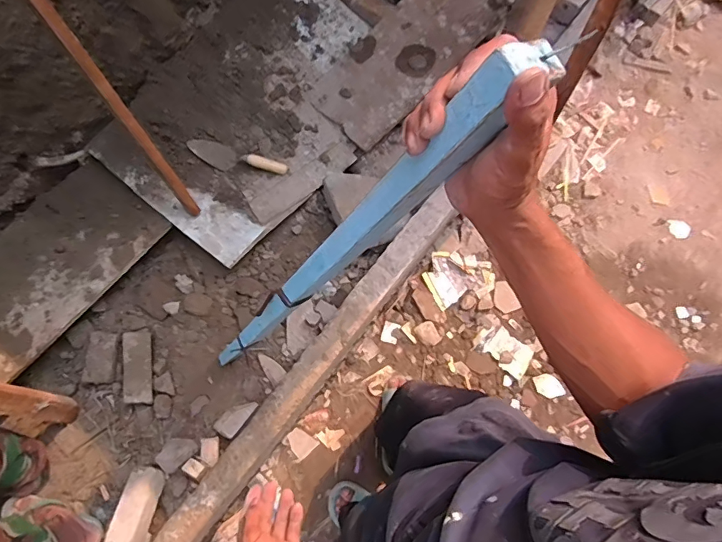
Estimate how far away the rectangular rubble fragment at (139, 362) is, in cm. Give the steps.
Endpoints: (137, 330), (138, 404)
Actual size ≈ 21.1 cm
Size in the image = sqrt((138 - 137)^2 + (404 - 330)^2) = 74 px
Focal length ≈ 470 px
Depth = focal length * actual size / size in the image = 470 * 21.1 / 74 = 134.0 cm
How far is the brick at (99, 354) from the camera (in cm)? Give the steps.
Endpoints: (103, 331), (97, 385)
Actual size ≈ 15.5 cm
Size in the image = sqrt((103 - 97)^2 + (385 - 331)^2) = 54 px
Depth = focal length * actual size / size in the image = 470 * 15.5 / 54 = 134.9 cm
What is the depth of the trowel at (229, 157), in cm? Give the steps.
Endpoints: (185, 142), (286, 173)
Actual size ≈ 33.2 cm
Size in the image = sqrt((286 - 185)^2 + (173 - 142)^2) = 106 px
Depth = focal length * actual size / size in the image = 470 * 33.2 / 106 = 147.2 cm
